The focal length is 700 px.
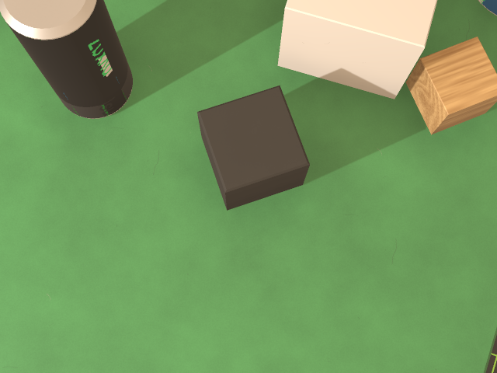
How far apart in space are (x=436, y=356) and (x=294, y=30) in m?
0.23

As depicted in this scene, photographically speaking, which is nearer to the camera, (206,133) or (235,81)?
(206,133)

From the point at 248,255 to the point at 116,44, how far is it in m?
0.16

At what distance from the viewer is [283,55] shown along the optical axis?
485mm

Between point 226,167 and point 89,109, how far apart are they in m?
0.11

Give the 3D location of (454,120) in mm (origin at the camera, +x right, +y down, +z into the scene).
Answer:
(141, -45, 479)

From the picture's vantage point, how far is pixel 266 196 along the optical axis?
478 millimetres

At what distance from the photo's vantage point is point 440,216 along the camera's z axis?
480 mm

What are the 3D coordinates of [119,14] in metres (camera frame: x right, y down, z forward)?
(-0.095, -0.126, 0.513)

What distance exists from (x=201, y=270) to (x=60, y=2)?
19.5 centimetres

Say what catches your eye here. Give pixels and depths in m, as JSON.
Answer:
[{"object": "block", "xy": [253, 147], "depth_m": 0.433}]

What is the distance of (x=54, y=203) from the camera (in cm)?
47.9

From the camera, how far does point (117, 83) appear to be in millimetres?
459

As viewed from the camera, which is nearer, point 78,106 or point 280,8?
point 78,106

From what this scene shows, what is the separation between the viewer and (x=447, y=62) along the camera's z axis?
461mm

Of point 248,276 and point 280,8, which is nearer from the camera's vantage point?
point 248,276

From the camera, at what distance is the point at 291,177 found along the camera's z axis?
44.9cm

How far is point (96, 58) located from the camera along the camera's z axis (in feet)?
1.35
